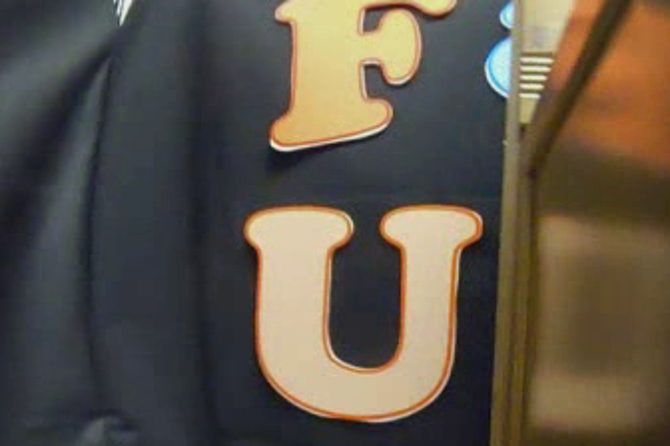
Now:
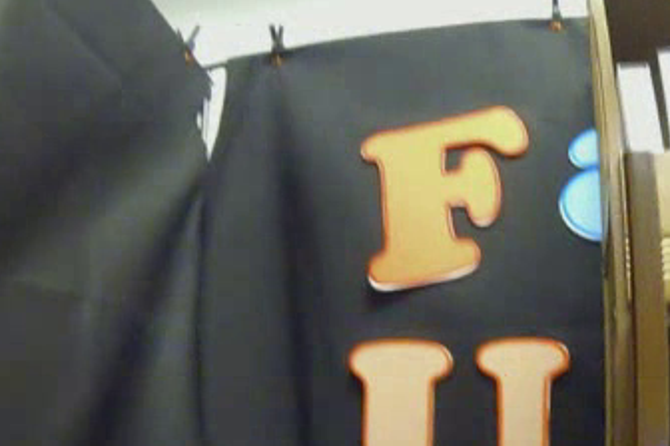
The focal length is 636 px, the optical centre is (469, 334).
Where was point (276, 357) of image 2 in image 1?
[173, 229]
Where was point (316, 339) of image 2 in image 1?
[216, 210]
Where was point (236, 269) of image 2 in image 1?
[133, 138]
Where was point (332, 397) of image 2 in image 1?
[229, 272]
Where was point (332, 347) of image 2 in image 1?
[230, 217]
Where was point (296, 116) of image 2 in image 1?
out of view
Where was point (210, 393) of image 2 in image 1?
[98, 270]
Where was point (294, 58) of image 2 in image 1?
out of view
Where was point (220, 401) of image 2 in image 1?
[108, 279]
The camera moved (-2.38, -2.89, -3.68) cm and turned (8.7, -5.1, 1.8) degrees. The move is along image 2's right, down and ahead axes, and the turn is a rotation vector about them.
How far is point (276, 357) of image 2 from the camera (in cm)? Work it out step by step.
Same point in image 1: (173, 229)
Lens distortion: too large to triangulate
Depth ≈ 41.7 cm
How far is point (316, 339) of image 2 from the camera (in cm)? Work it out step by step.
Same point in image 1: (216, 210)
Lens distortion: too large to triangulate
Depth ≈ 42.1 cm
